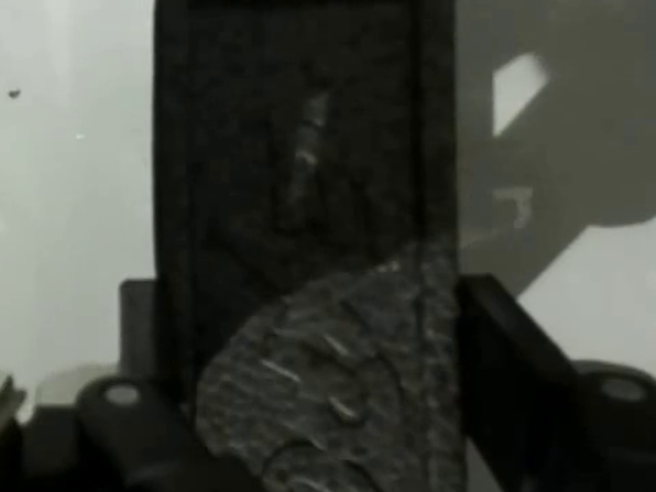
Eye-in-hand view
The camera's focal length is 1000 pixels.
Query: Is the black rectangular eraser-like block at pixel column 306, row 116 more distant from the camera than 14 inches?
[A] No [B] Yes
Result: A
Query: What's the z-distance of the spot at column 328, row 245 from the camera?
[A] 6 inches [B] 4 inches
Result: A
Query: Estimate the camera's range to the spot at column 351, row 58.
[A] 12 inches [B] 3 inches [C] 6 inches
Result: C
Query: From the camera's point of view, which is nearer: the spot at column 634, row 144 or the spot at column 561, row 469?
[A] the spot at column 561, row 469 [B] the spot at column 634, row 144
Result: A
Query: Work out how far the spot at column 272, row 291 is from the camera's viewpoint.
[A] 6 inches [B] 4 inches [C] 9 inches [D] 14 inches
Result: A
Query: Estimate how far from the lens the spot at column 440, row 459 is.
[A] 10 inches [B] 16 inches [C] 6 inches
Result: C
Query: Tell me how far into the scene the spot at column 164, row 294 sits, measured from the camera.
[A] 6 inches [B] 12 inches
Result: A
